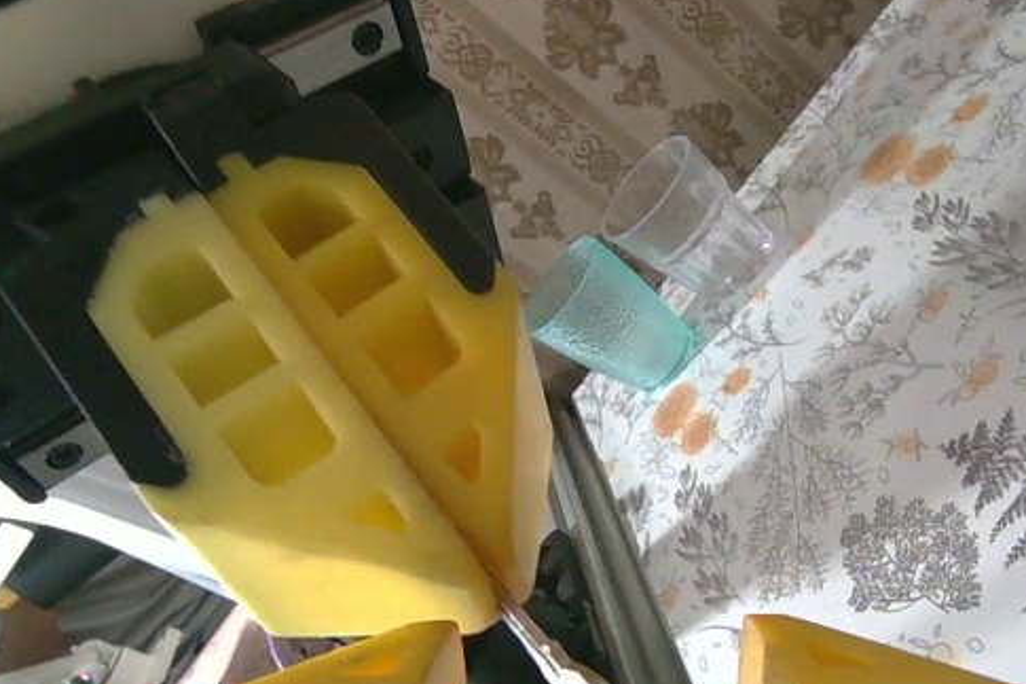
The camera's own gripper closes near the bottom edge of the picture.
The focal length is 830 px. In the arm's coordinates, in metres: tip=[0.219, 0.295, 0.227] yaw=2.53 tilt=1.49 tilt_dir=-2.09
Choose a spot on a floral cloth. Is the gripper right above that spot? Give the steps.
Floral cloth: at (936, 450)
Where the gripper would land: (602, 657)
Gap right in the picture ≈ -0.013 m (measured in the arm's xy plane; from this camera angle, the point appears right of the landing spot)
Gap up in the picture ≈ 0.212 m
Picture right, in the arm's axes = (cos(yaw), sin(yaw)) = (cos(2.53), sin(2.53)) = (-0.819, 0.574)
Picture up, in the arm's axes = (-sin(yaw), cos(yaw)) = (-0.574, -0.819)
Move = gap right · picture right + gap up · picture up = -0.013 · (-0.819, 0.574) + 0.212 · (-0.574, -0.819) = (-0.111, -0.181) m
Target = tip + move = (0.219, 0.295) + (-0.111, -0.181) = (0.108, 0.114) m
Distance to move = √((-0.111)² + (-0.181)²) = 0.212 m
Lined up (within 0.02 m)? 0.212 ≥ 0.02, so no
